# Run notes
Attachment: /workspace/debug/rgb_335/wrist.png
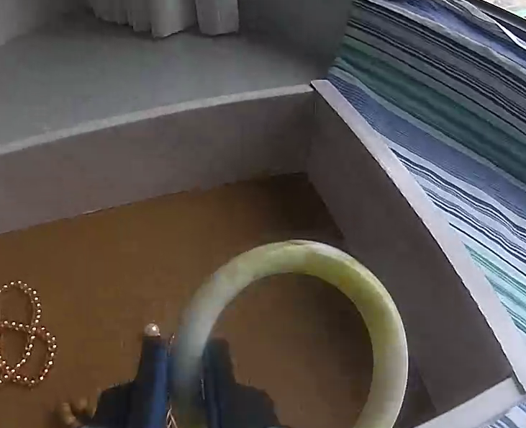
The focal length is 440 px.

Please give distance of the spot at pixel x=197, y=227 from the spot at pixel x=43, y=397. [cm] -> 19.7
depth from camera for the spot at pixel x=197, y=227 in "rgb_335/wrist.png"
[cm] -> 39.5
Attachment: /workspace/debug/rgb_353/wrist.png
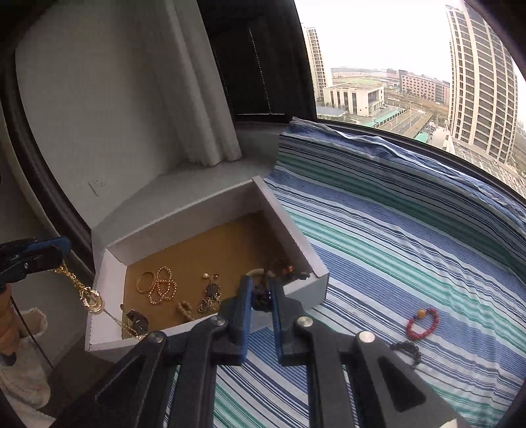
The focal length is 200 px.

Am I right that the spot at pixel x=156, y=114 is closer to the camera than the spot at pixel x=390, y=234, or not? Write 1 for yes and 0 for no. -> 0
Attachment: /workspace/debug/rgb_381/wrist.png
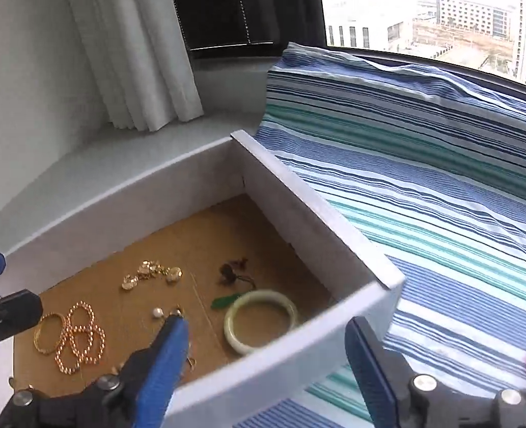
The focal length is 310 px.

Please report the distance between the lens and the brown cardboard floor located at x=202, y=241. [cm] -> 42.2
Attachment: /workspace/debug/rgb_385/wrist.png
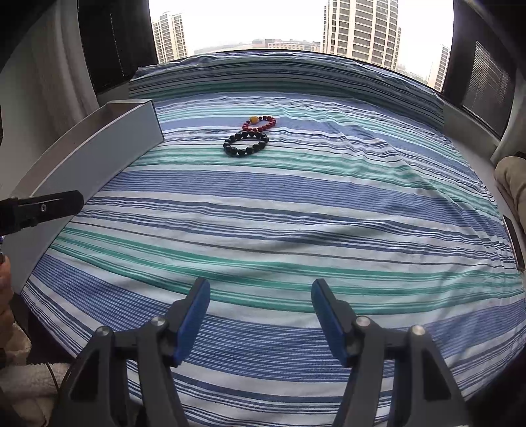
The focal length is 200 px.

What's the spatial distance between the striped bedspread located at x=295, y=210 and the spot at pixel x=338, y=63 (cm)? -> 55.7
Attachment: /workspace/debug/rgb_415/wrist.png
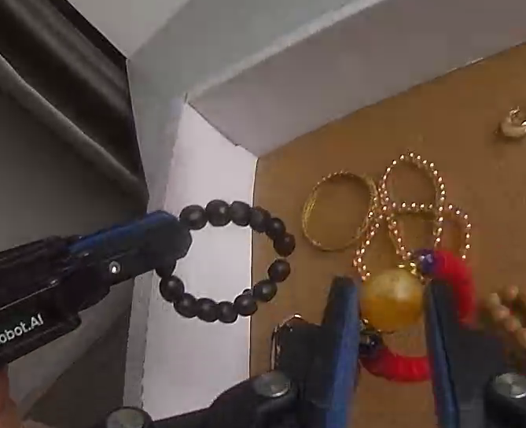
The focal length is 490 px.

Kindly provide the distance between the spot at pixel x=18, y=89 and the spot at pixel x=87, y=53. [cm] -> 16.2
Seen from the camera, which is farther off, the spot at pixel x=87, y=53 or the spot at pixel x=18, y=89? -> spot at pixel x=87, y=53
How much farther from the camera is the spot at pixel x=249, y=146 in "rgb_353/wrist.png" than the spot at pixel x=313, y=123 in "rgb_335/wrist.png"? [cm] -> 36.9
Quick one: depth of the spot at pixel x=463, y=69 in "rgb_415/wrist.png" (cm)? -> 35.0
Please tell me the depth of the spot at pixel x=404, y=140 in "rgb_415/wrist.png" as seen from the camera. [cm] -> 35.7
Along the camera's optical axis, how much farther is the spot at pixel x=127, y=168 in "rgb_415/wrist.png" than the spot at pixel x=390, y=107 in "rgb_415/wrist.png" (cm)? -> 40.7
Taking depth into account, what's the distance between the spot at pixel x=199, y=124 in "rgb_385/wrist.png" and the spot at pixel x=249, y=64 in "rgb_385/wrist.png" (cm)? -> 30.5
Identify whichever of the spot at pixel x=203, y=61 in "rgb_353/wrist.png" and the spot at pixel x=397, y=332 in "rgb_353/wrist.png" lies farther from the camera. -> spot at pixel x=203, y=61 in "rgb_353/wrist.png"
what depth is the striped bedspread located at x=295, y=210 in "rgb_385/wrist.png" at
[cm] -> 24.0
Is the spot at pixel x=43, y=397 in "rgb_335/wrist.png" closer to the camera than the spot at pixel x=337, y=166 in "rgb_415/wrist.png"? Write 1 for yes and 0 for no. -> 1
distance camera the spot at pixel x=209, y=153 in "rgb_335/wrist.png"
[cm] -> 40.3
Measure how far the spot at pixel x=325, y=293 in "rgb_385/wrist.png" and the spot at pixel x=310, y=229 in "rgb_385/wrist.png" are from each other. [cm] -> 12.8
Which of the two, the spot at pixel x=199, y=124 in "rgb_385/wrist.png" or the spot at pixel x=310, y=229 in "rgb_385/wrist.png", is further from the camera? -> spot at pixel x=199, y=124 in "rgb_385/wrist.png"
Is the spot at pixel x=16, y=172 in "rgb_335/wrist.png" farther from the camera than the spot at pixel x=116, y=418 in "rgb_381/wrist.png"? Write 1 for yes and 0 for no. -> 1
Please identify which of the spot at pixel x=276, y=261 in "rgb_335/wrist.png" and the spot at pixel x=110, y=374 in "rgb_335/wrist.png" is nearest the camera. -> spot at pixel x=276, y=261 in "rgb_335/wrist.png"
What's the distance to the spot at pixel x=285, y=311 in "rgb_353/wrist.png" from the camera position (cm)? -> 8.9
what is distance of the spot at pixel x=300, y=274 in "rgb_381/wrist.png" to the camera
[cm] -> 35.2
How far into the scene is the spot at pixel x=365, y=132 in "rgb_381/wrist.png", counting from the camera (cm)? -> 51.9
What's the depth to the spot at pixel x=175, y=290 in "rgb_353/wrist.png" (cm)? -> 41.5
